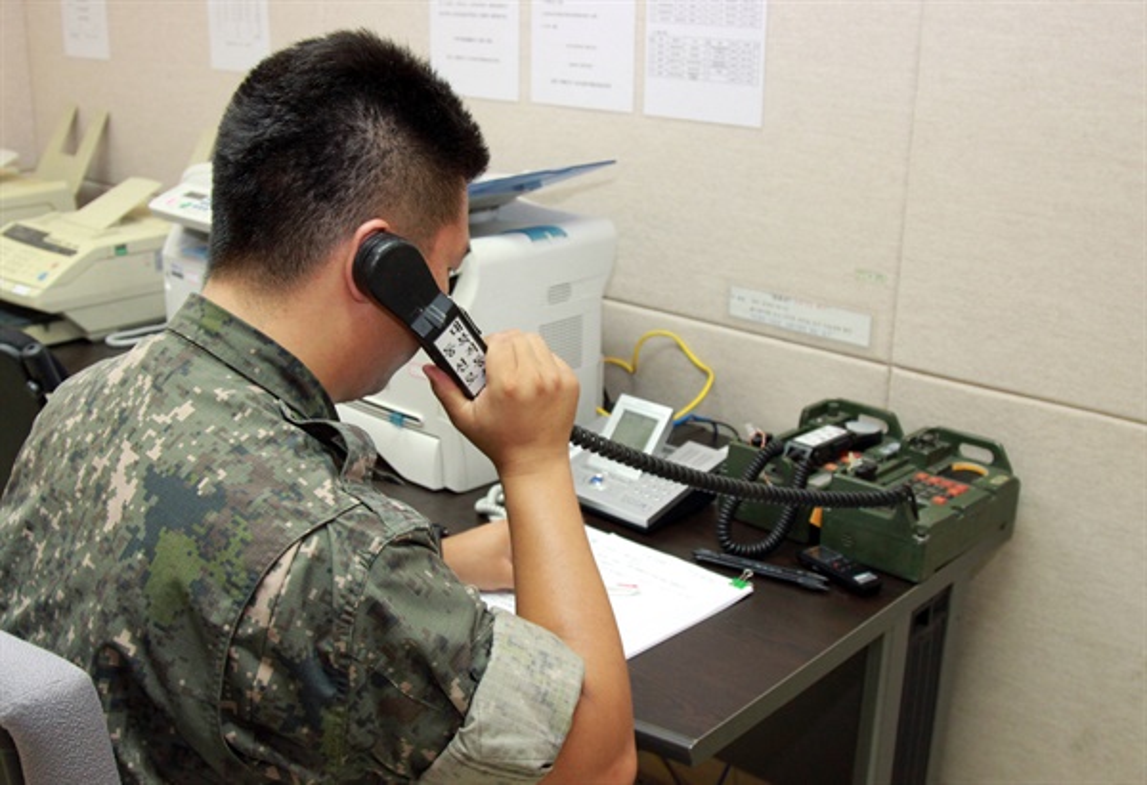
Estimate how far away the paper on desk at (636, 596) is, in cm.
150.6
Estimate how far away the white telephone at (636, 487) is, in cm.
175.9
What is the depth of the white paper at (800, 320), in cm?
193.0
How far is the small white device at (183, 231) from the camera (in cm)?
221.7
